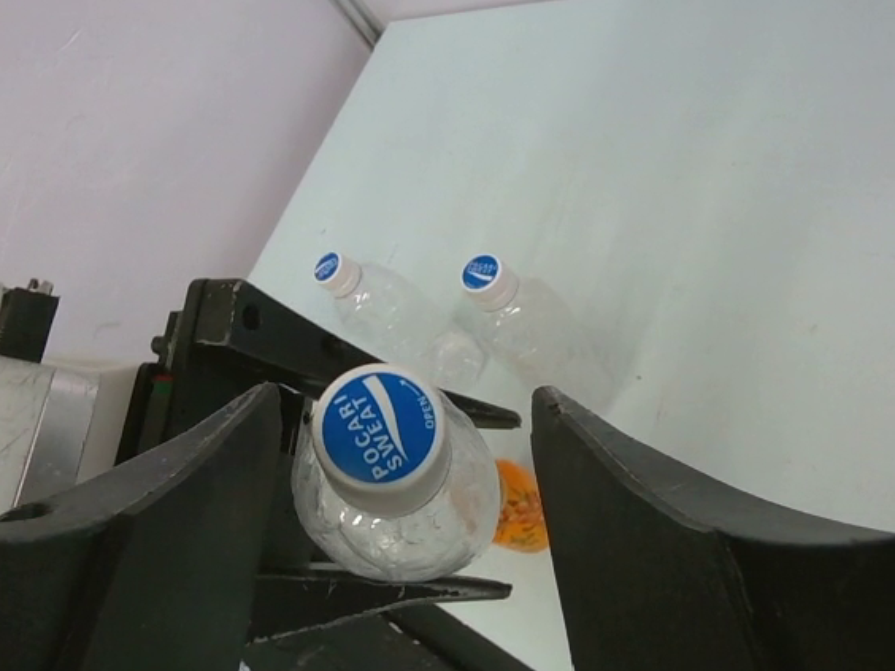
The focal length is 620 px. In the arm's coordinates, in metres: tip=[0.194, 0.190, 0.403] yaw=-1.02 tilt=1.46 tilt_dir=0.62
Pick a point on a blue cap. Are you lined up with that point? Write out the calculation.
Blue cap: pixel (330, 270)
Spot straight below the gripper: (403, 400)
Error right in the picture ~ -0.177 m
Error up in the picture ~ 0.219 m
Picture right, in the arm's axes = (cos(yaw), sin(yaw)) = (cos(-1.02), sin(-1.02)) = (0.523, -0.852)
Picture up, in the arm's axes = (-sin(yaw), cos(yaw)) = (0.852, 0.523)
Move = error right * picture right + error up * picture up = -0.177 * (0.523, -0.852) + 0.219 * (0.852, 0.523) = (0.094, 0.265) m
Target = tip + move = (0.194, 0.190) + (0.094, 0.265) = (0.288, 0.455) m
Length of the move = sqrt(0.094**2 + 0.265**2) = 0.281 m
Lined up (within 0.02 m)? 0.281 >= 0.02, so no
